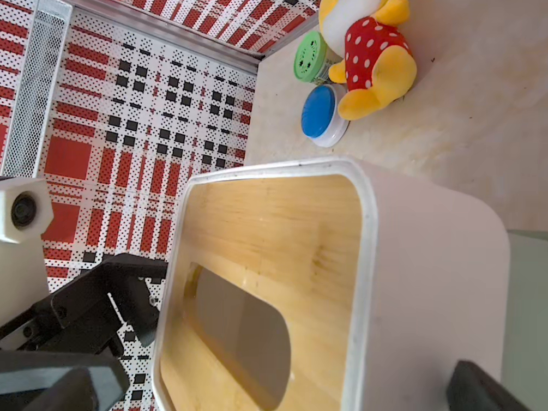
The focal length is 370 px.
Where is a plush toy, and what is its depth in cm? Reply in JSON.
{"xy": [362, 14], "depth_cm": 42.3}
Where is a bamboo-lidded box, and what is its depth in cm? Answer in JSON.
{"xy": [341, 268], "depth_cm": 9.7}
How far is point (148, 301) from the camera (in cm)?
27.6
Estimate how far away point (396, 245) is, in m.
0.090
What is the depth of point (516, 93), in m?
0.316
